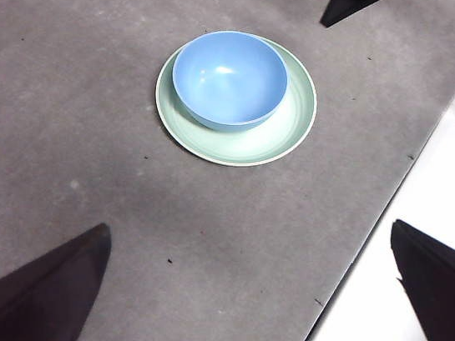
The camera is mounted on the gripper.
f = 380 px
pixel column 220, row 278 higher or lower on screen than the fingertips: lower
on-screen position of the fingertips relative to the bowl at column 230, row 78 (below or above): below
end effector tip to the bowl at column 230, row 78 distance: 0.40 metres
